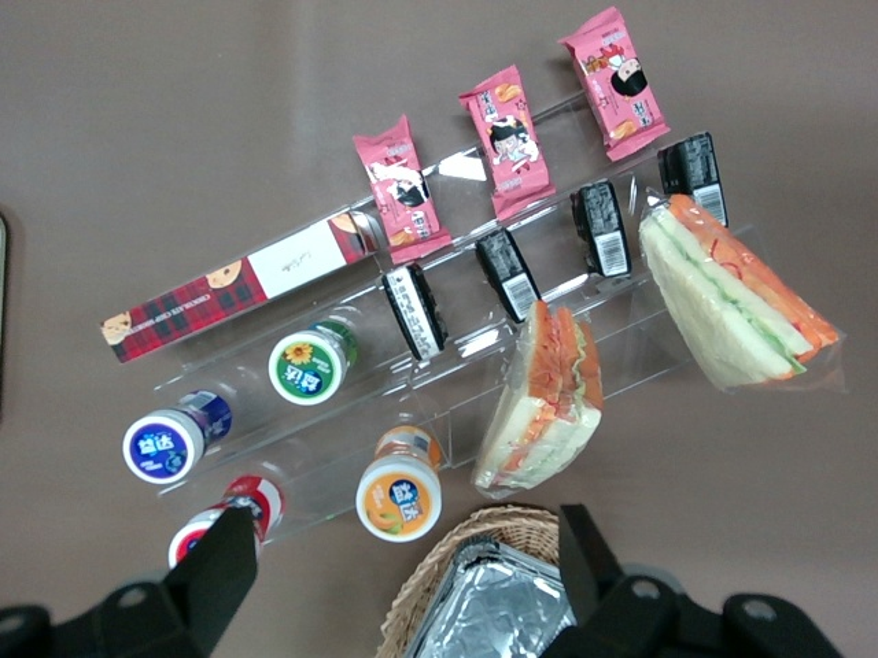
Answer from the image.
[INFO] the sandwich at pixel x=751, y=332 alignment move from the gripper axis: 0.191 m right, 0.031 m up
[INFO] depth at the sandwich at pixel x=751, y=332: 0.313 m
